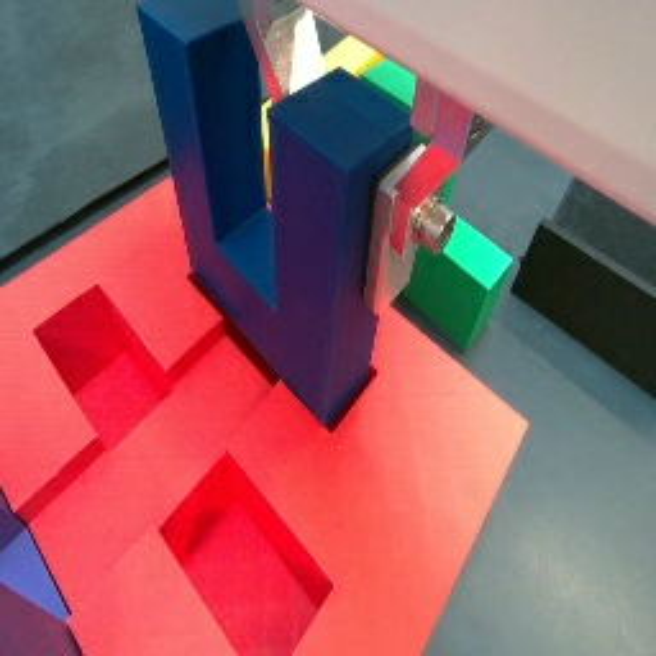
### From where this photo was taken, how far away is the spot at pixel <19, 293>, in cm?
approx. 20.4 cm

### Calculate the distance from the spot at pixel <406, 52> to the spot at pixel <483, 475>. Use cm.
approx. 13.4 cm

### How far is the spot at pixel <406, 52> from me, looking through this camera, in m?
approx. 0.075 m

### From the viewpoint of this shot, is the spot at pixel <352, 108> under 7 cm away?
no

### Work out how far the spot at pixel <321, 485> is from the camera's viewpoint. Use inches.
approx. 6.3 in

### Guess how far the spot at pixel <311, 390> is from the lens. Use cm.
approx. 17.4 cm

